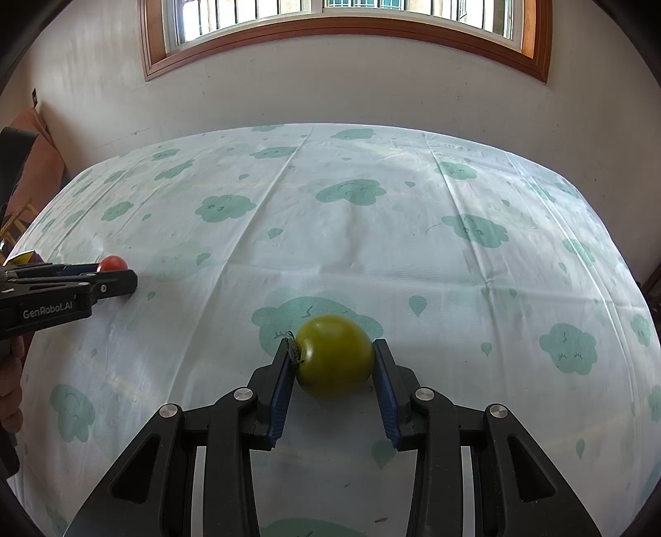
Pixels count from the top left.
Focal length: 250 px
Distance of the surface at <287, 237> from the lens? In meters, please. 0.186 m.
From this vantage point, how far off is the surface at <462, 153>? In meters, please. 0.307 m.
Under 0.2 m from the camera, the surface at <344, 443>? Yes.
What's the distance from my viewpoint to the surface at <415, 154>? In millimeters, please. 292 mm.
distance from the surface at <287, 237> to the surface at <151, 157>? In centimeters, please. 41.0 cm.
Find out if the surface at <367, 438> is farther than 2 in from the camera Yes.
